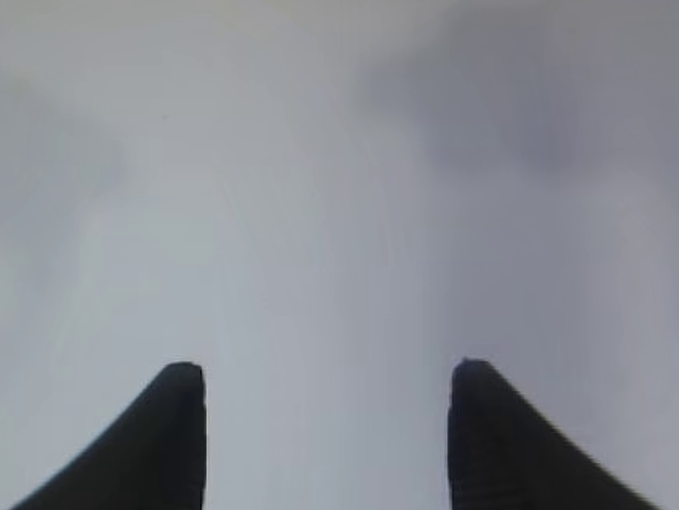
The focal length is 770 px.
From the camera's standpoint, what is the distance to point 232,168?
0.30 m

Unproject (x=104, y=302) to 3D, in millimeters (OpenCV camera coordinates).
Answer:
(-93, 19, 303)

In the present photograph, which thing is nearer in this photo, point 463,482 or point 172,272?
point 463,482

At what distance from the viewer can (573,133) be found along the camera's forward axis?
1.026 feet

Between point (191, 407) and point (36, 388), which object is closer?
point (191, 407)

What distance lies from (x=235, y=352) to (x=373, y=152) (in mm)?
97

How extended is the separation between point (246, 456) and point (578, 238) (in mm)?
157

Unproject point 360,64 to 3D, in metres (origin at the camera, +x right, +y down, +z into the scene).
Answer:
(0.009, -0.077, 0.308)

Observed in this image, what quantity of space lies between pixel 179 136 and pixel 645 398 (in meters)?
0.21

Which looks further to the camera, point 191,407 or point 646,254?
point 646,254

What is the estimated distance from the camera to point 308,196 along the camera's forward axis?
1.007 feet

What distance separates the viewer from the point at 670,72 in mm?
315

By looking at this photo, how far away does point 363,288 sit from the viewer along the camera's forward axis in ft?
1.01

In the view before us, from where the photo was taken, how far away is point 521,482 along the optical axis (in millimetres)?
86

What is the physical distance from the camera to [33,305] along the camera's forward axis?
30.1 centimetres

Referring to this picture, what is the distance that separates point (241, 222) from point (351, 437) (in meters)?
0.10

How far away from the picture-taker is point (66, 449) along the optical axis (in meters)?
0.30

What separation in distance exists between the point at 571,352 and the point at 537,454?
0.765ft

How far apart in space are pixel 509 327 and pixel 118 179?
0.547 ft

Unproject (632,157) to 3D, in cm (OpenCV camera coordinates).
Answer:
(11.8, -4.0, 31.4)

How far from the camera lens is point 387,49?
0.31 meters
